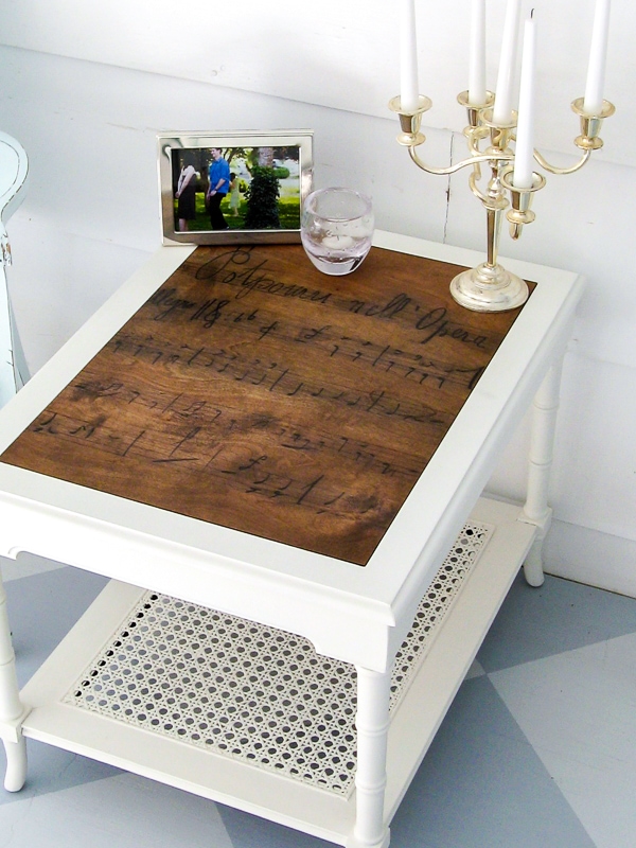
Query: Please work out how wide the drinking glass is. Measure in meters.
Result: 0.09m.
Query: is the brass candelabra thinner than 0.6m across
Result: Yes.
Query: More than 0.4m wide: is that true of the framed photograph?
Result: No.
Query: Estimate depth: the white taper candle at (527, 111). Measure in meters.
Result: 1.93m.
